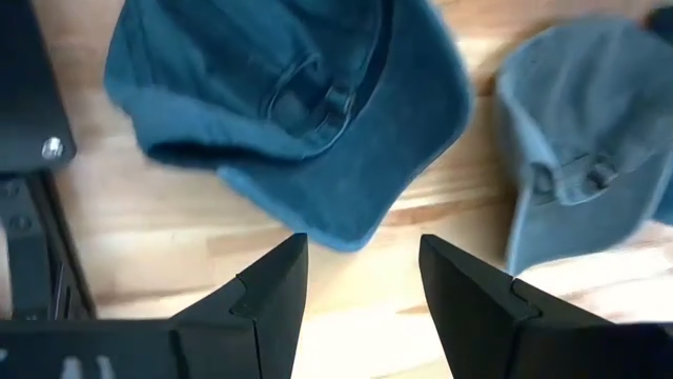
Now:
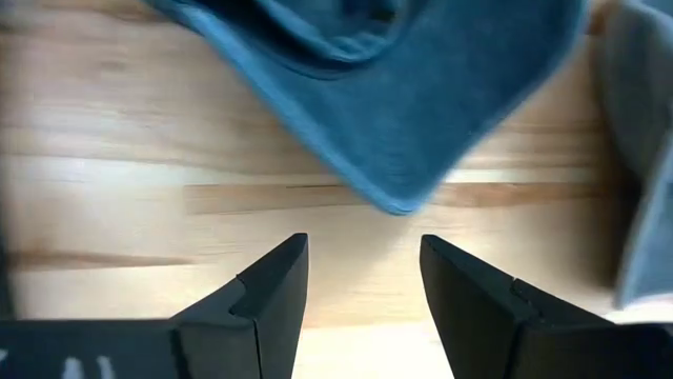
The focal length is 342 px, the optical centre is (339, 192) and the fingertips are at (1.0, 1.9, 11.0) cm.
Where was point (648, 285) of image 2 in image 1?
[532, 258]
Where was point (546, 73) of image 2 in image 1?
[452, 138]
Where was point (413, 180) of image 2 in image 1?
[364, 224]
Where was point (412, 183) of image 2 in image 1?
[363, 227]
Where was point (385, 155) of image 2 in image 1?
[343, 211]
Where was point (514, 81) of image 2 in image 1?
[431, 143]
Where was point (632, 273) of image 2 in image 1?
[513, 251]
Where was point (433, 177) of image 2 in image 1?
[378, 218]
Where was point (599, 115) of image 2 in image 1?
[494, 152]
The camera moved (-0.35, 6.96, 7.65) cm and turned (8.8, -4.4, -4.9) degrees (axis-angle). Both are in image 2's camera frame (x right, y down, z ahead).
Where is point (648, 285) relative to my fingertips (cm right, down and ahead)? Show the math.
In image 1: (532, 258)
Lens distortion: small
Corrected for the turn = (532, 258) rotated by (-8.8, 4.4, 4.9) degrees = (569, 339)
Disparity in x = 569 - 648 = -79 px
Pixels from centre = 569 - 339 = 230 px
Depth = (focal length * move right - pixels from centre * move ahead) / disparity = (342 * (-0.35) - 230 * 7.65) / (-79) = (-119.7 - 1759.5) / (-79) = -1879.2 / (-79) = 23.8 cm
Right of the camera ~ 21.8 cm
Down from the camera ~ 6.5 cm
Offset = (right, down, depth) - fingertips = (21.8, 6.5, 23.8) - (1.0, 1.9, 11.0) = (20.8, 4.6, 12.8) cm
Between the fingers? no
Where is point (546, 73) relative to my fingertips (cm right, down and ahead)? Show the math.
In image 1: (452, 138)
Lens distortion: small
Corrected for the turn = (452, 138) rotated by (-8.8, 4.4, 4.9) degrees = (483, 201)
Disparity in y = 201 - 73 = 128 px
Pixels from centre = 201 - 192 = 9 px
Depth = (focal length * move down - pixels from centre * move ahead) / disparity = (342 * 6.96 - 9 * 7.65) / 128 = (2380.32 - 68.85) / 128 = 2311.47 / 128 = 18.1 cm
Right of the camera ~ 11.1 cm
Down from the camera ~ -6.4 cm
Offset = (right, down, depth) - fingertips = (11.1, -6.4, 18.1) - (1.0, 1.9, 11.0) = (10.1, -8.3, 7.1) cm
Between the fingers? no
